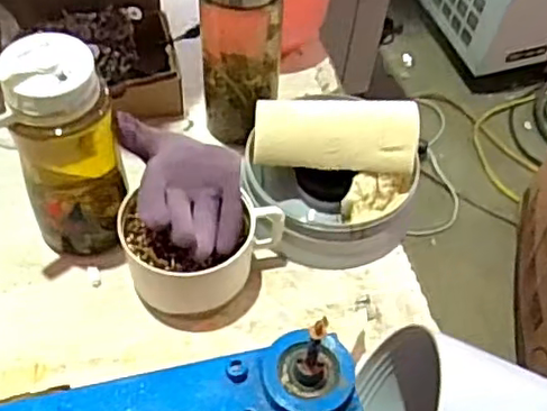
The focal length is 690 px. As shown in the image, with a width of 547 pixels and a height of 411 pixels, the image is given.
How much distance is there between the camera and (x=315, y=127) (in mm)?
599

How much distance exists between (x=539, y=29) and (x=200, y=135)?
48.95 inches

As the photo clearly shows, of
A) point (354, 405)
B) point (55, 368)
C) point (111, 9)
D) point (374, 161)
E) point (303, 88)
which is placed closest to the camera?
point (354, 405)

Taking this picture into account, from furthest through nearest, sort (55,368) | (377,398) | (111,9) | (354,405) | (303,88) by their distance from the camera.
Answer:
(303,88) > (111,9) > (55,368) > (377,398) > (354,405)

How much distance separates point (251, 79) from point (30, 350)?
311 mm

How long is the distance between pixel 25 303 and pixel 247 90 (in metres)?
0.28

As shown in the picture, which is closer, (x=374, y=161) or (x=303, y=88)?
(x=374, y=161)

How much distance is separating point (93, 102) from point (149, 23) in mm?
240

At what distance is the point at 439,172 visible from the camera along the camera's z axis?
5.258ft

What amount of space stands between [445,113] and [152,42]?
3.642ft

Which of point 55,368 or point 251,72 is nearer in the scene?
point 55,368

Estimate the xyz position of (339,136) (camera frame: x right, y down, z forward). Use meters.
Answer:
(0.057, -0.059, 0.602)

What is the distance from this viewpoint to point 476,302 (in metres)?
1.41

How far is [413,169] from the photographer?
61.8 cm

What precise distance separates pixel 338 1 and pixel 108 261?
3.146 ft

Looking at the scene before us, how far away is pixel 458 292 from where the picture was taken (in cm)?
142.2

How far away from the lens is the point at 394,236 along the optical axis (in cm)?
63.1

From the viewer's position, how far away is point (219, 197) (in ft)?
1.88

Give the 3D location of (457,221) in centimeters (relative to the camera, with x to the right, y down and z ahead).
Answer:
(39.8, 3.7, 148.8)

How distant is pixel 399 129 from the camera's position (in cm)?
60.4

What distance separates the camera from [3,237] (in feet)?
2.04

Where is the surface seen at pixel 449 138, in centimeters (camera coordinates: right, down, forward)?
(42.3, -15.7, 166.8)
